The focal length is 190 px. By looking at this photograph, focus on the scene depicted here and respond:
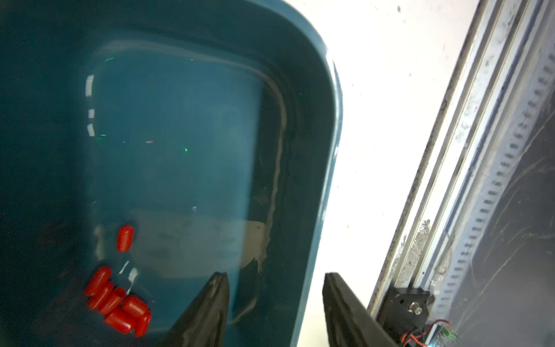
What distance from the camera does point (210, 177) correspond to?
6.09 inches

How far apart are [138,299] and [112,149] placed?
0.397 ft

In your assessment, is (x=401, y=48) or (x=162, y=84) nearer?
(x=162, y=84)

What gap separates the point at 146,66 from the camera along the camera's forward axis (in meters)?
0.128

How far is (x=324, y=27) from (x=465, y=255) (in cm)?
30.3

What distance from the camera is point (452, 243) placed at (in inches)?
9.23

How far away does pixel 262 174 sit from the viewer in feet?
0.535

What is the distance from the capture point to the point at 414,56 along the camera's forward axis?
17.2cm

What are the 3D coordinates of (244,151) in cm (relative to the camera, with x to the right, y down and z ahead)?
(-2.5, -1.6, 15.6)

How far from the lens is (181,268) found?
0.168 m

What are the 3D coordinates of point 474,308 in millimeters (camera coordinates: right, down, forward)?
(284, 181, 275)

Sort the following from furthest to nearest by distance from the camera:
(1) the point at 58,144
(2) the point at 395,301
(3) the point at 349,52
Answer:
(2) the point at 395,301, (3) the point at 349,52, (1) the point at 58,144

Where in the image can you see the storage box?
[330, 119]

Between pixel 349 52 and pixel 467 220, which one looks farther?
pixel 467 220

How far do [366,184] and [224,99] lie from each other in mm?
152

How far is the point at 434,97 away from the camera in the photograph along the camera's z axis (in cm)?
18.7

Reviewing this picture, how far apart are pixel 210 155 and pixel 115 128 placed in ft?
0.209

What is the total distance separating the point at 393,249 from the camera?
0.224 metres
